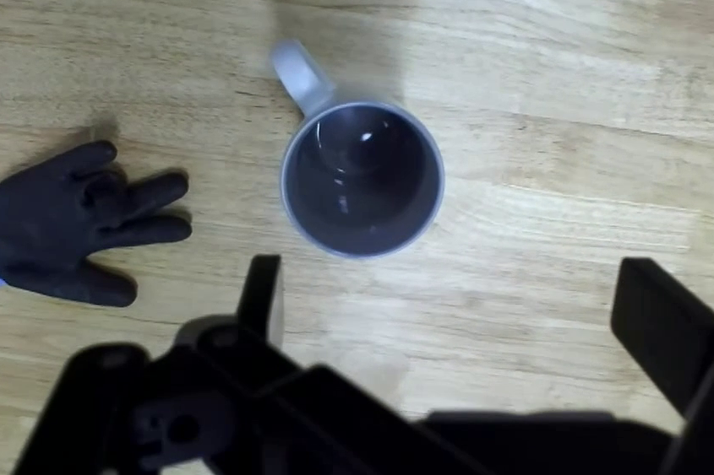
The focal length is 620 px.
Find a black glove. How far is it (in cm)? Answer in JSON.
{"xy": [62, 227], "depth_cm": 43.9}
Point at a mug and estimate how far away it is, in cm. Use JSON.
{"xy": [362, 180], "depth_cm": 41.7}
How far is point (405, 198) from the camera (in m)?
0.363
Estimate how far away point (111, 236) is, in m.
0.443
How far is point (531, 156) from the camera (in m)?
0.438
